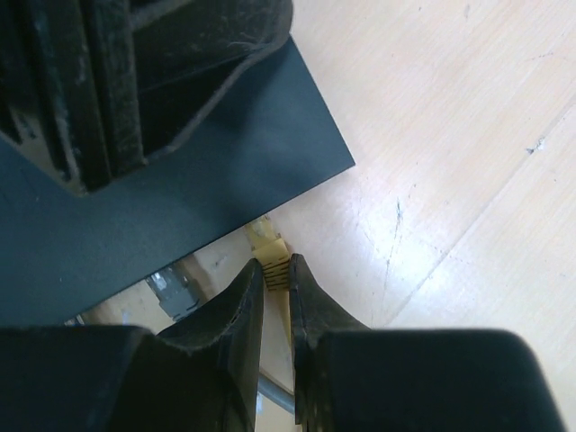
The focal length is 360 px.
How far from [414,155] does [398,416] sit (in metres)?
0.141

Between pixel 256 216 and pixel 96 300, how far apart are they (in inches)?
2.70

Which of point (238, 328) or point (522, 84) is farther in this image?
point (522, 84)

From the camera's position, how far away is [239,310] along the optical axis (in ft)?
0.293

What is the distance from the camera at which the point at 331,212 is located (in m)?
0.157

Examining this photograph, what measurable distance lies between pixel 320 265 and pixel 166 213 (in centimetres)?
6.9

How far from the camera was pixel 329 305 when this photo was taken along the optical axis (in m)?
0.092

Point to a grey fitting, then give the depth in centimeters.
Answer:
(171, 290), 14.5 centimeters

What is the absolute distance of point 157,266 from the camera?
134 mm

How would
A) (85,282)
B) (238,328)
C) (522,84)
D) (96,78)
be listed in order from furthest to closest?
1. (522,84)
2. (85,282)
3. (238,328)
4. (96,78)

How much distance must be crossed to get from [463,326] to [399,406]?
0.155 meters

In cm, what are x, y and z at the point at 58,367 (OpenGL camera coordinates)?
(-2.2, -1.4, -3.3)

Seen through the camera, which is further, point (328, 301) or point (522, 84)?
point (522, 84)

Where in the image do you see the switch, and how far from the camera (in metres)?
[207,171], 0.133 metres

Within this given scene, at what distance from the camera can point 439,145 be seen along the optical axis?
15.6cm

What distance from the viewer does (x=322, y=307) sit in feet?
0.298

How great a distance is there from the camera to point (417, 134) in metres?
0.156

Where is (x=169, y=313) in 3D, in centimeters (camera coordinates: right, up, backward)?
(-5.0, -3.9, -14.7)

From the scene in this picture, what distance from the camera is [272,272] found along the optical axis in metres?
0.145
